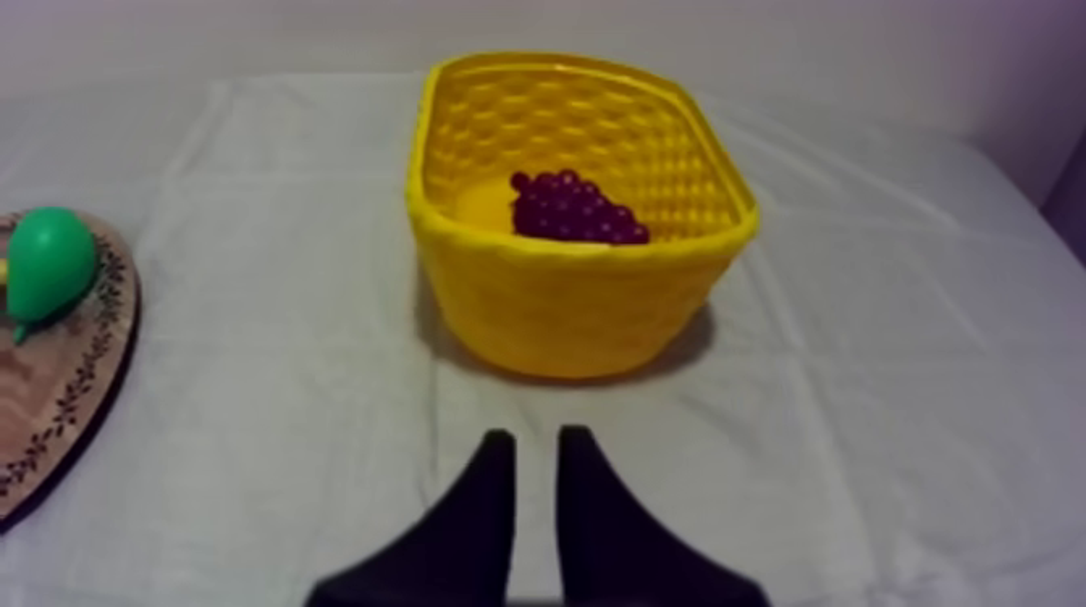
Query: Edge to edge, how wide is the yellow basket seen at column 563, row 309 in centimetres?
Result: 15.6
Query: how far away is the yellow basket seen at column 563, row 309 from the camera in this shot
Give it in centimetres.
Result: 28.3
